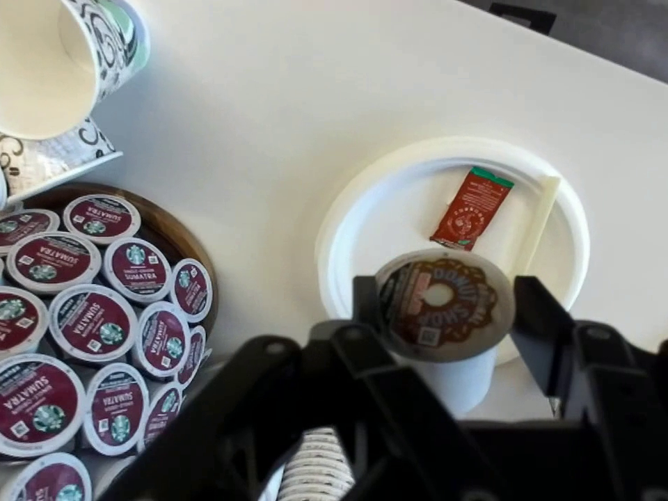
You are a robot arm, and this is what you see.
> What's the range from the camera to the coffee pod at (x=447, y=310)?
A: 28.4 centimeters
B: 16.3 centimeters
B
> How far away from the viewer does the stand at (x=161, y=227) sit?
A: 65.8 centimeters
B: 14.6 centimeters
C: 24.1 centimeters
D: 39.8 centimeters
D
> Measure the stand at (x=161, y=227) to the coffee pod at (x=447, y=310), straight line.
A: 13.9 centimeters
B: 29.2 centimeters
C: 6.6 centimeters
D: 3.2 centimeters
B
> What depth does the camera see the spot at (x=438, y=328) at?
A: 10.2 centimeters
B: 6.5 centimeters
C: 24.9 centimeters
D: 15.9 centimeters
D
> how far away is the spot at (x=574, y=413) from the spot at (x=184, y=106)
A: 119.2 centimeters
B: 65.3 centimeters
C: 35.7 centimeters
C
> For the spot at (x=184, y=106) and the spot at (x=91, y=342), which is farther from the camera?
A: the spot at (x=91, y=342)
B: the spot at (x=184, y=106)
B
> hey which is further back, the spot at (x=126, y=64) or the spot at (x=240, y=67)
A: the spot at (x=240, y=67)
B: the spot at (x=126, y=64)
A
